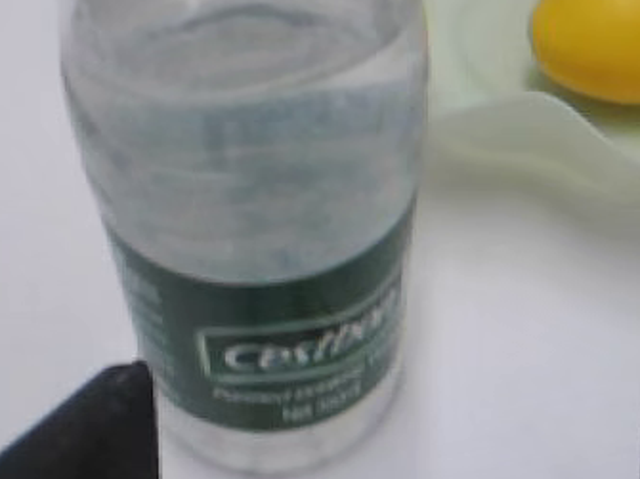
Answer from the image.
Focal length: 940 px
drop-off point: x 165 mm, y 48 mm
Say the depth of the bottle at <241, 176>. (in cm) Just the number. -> 13.7
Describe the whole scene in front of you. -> A clear bottle of liquid with a dark green label stands on a plain white surface. At the upper right, a pale green dish with a wavy edge holds a smooth, rounded yellow object. A dark shape, probably part of your gripper, pokes in at the lower left, and the picture is a little blurry.
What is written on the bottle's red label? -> The label is green; it reads "Cestbon".
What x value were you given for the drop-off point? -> The drop-off point's x value is 165 mm.
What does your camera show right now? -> A clear plastic bottle with a green label stands on a white surface, with part of a pale green dish holding something yellow behind it.
